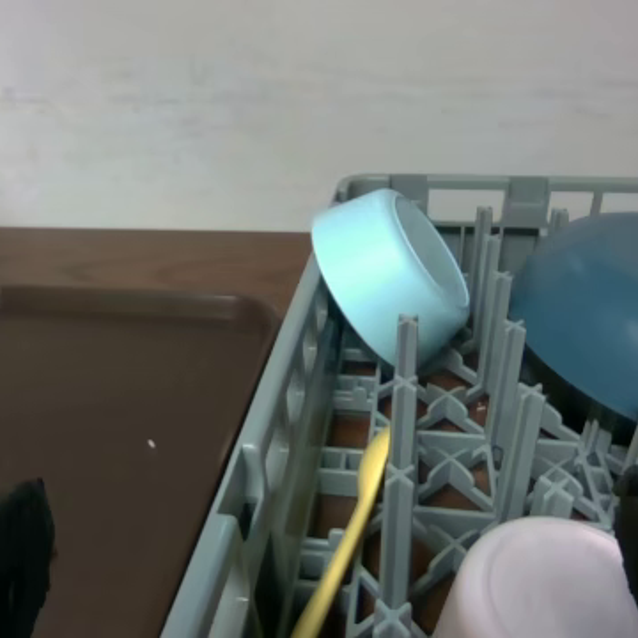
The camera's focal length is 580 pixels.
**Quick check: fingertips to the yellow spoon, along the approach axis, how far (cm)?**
about 15.0 centimetres

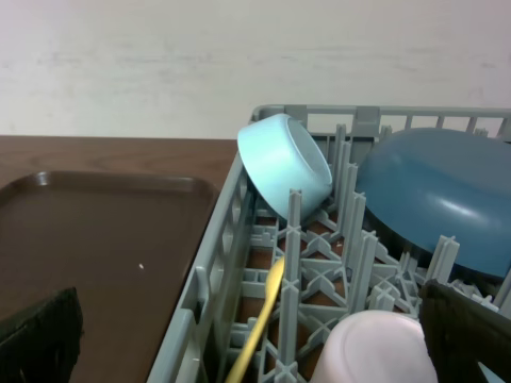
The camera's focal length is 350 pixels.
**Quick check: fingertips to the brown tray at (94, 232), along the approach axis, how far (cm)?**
about 26.8 centimetres

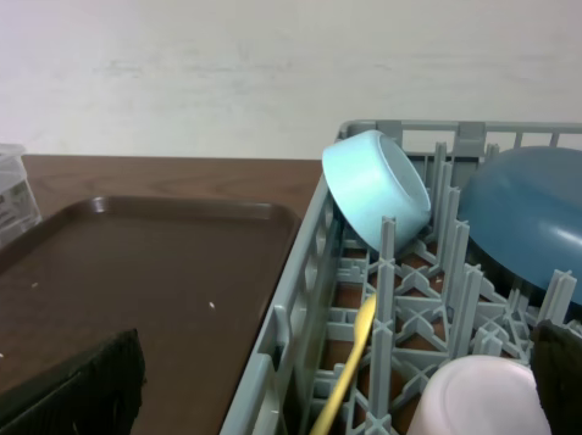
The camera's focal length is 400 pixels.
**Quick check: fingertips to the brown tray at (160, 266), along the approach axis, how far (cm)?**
about 26.8 centimetres

